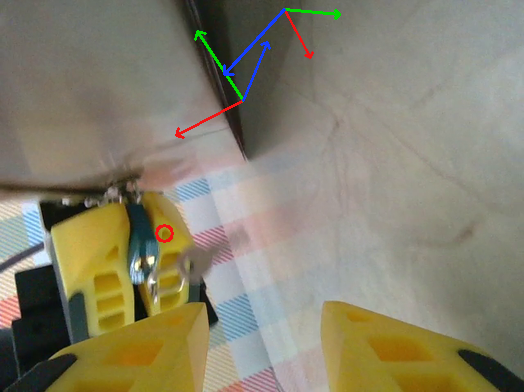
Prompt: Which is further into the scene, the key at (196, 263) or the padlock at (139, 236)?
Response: The key.

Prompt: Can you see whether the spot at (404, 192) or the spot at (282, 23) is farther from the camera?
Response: The spot at (282, 23).

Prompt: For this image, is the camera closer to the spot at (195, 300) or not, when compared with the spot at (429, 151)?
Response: No.

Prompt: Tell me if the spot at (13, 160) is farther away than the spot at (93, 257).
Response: No.

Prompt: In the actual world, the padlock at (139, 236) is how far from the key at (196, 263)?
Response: Around 3.6 centimeters.

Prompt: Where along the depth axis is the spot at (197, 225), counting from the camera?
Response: Around 78.8 centimeters.

